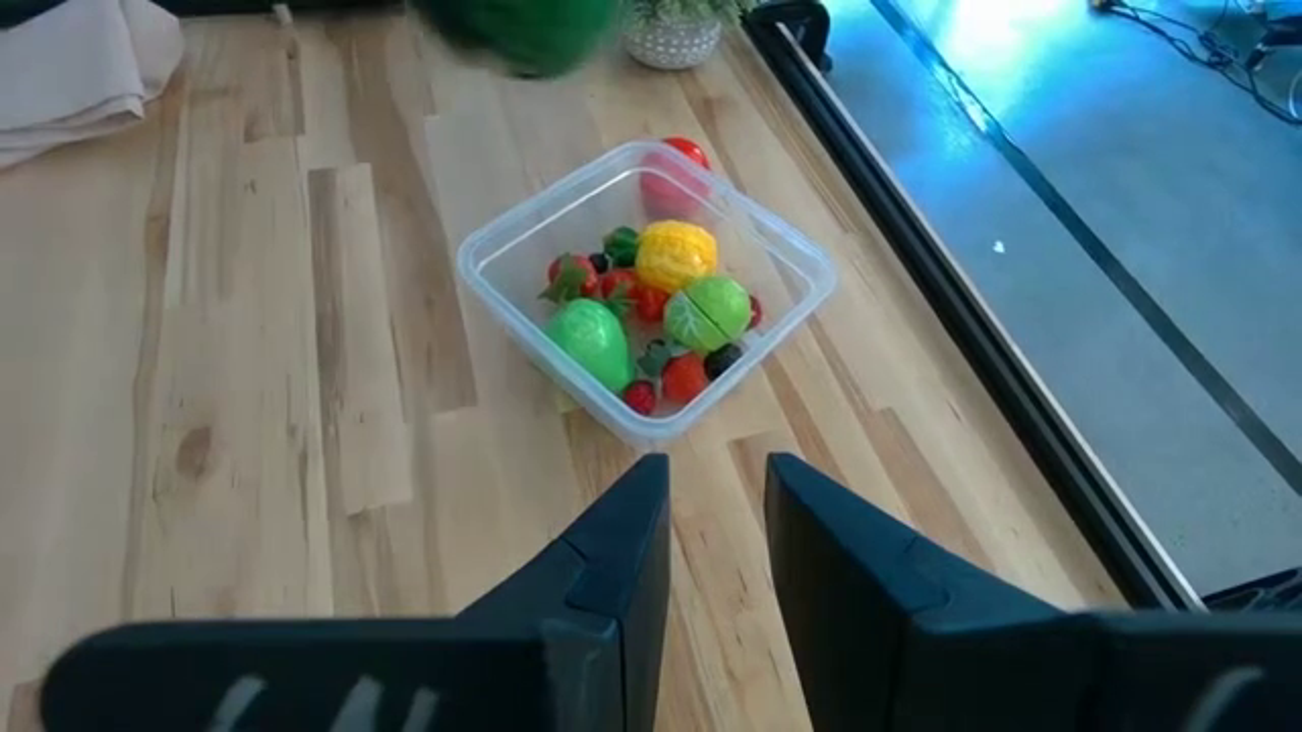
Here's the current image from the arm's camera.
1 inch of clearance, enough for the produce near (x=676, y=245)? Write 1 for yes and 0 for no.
0
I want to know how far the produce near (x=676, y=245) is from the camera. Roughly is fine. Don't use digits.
Sixteen inches
